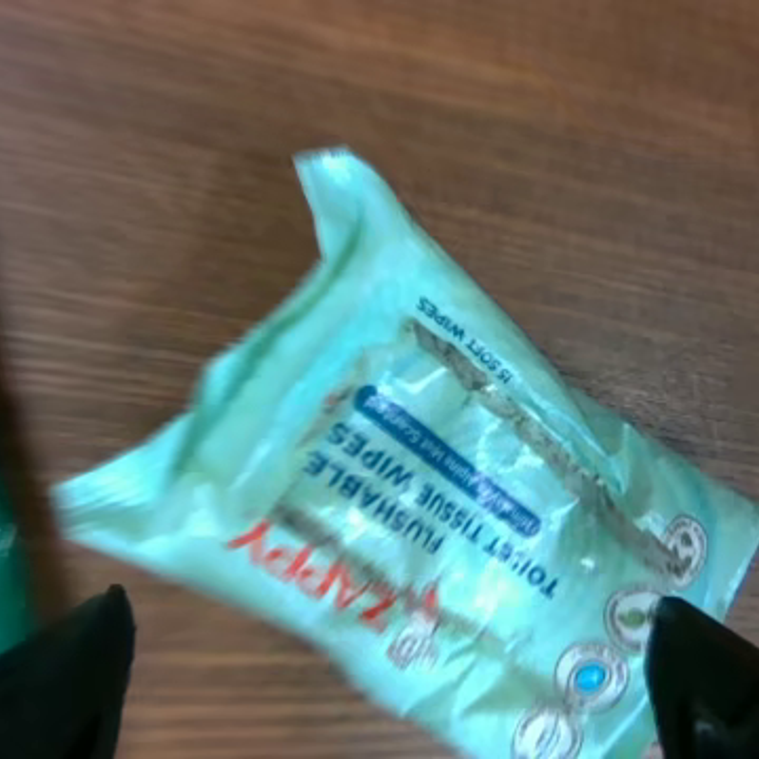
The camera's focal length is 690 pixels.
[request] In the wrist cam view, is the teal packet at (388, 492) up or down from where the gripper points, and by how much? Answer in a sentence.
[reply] According to the wrist camera, the teal packet at (388, 492) sits relative to the claw's center line at 0.2 in up.
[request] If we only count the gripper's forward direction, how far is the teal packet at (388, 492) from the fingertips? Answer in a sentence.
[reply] In the pointing direction, the distance still to close between the jaws and the teal packet at (388, 492) is 1.0 in.
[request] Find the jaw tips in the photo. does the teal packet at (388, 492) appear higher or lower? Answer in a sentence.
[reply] In the photo, the teal packet at (388, 492) appears higher than the jaw tips.
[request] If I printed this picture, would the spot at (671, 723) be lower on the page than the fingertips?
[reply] Yes.
